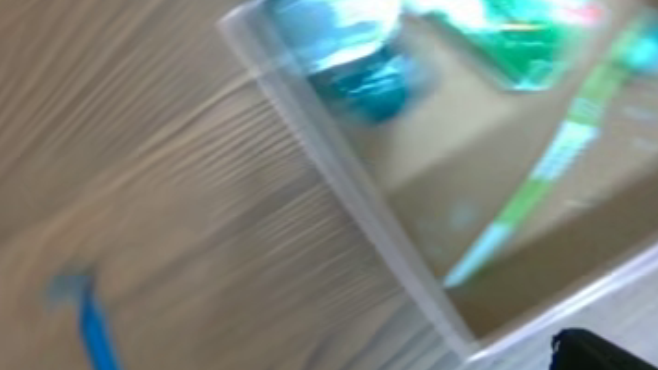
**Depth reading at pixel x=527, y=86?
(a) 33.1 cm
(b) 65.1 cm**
a

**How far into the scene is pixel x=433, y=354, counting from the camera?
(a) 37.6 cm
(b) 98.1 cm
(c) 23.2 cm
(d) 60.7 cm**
a

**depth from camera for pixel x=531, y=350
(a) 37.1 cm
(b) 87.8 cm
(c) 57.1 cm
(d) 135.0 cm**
a

